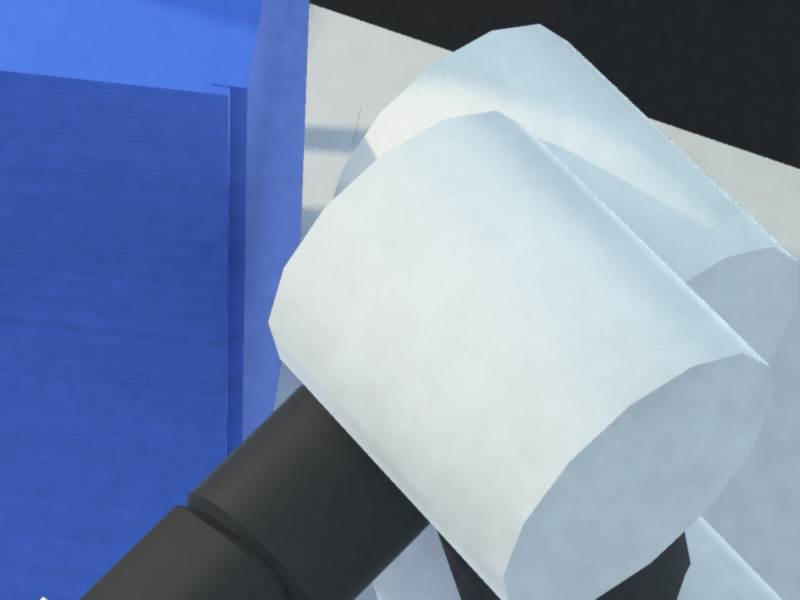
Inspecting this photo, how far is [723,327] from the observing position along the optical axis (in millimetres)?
980

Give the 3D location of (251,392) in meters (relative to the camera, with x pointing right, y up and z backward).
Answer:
(-0.055, -0.034, -1.225)

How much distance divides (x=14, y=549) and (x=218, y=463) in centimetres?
10.8

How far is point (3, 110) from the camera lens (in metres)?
1.06

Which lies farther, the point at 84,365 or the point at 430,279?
the point at 84,365

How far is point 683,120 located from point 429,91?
3.146 feet

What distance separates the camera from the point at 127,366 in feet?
3.83

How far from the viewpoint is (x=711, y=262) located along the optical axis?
101.2 centimetres

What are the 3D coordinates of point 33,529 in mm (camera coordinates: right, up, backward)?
(-139, -87, -1259)

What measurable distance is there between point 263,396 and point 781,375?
0.776 ft

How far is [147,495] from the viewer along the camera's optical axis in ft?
4.04

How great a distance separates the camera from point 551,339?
952mm

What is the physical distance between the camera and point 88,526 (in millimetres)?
1254

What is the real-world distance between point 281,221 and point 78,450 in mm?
134

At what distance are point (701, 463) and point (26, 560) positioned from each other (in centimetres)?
36.6

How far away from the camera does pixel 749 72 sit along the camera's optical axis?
6.373 feet

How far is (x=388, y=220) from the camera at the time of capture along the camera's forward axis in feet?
3.22

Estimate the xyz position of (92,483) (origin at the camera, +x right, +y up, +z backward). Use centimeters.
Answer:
(-11.4, -6.8, -123.0)

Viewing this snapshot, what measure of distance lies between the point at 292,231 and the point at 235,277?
0.24m

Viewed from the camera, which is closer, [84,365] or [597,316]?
[597,316]

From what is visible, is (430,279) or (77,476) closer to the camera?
(430,279)
